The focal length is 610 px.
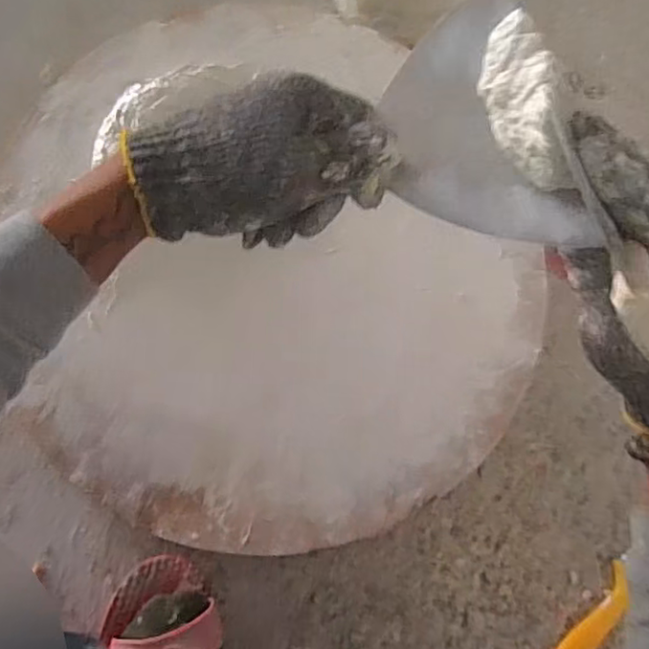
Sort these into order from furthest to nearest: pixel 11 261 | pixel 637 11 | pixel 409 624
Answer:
pixel 637 11 > pixel 409 624 > pixel 11 261

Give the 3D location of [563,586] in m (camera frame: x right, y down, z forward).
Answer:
(0.220, 0.243, 0.669)

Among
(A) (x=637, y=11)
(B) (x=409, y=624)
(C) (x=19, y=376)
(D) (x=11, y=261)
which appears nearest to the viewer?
(D) (x=11, y=261)

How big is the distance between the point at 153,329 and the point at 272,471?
17.8 cm

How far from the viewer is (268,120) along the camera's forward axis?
0.275 m

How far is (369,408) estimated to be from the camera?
2.091 feet

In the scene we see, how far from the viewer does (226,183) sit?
0.276 meters

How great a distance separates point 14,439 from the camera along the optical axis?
1.866 feet

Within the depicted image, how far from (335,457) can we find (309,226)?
0.342 m

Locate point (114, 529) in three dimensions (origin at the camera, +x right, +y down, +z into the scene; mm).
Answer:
(-203, 188, 582)

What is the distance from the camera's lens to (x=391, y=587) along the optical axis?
63.4 cm

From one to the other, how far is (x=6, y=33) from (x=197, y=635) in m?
0.692

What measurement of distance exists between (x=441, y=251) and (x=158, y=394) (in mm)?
331

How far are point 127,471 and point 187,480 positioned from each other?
0.185 ft

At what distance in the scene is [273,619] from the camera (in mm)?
602

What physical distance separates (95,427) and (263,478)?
0.168 metres

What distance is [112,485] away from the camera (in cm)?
56.8

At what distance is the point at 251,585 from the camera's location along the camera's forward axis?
0.602 m

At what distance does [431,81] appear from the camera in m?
0.311

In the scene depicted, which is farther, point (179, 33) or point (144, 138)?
point (179, 33)

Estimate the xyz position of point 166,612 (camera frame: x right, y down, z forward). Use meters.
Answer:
(-0.144, 0.244, 0.554)

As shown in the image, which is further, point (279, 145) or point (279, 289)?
point (279, 289)

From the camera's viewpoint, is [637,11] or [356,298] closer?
[356,298]
